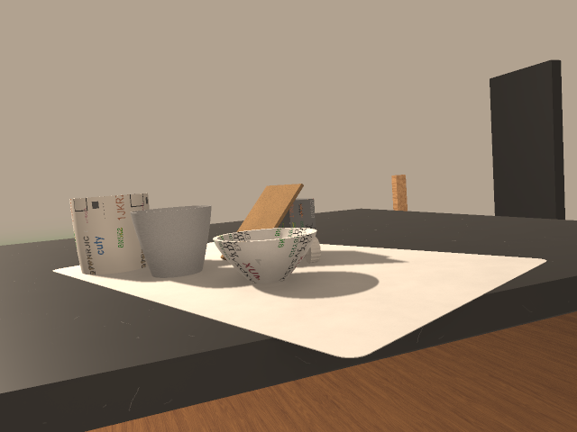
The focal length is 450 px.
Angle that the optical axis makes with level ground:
4 degrees
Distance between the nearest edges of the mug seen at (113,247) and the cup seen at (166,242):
2 centimetres
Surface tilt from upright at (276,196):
40 degrees
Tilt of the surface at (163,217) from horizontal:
82 degrees
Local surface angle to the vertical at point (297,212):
0 degrees
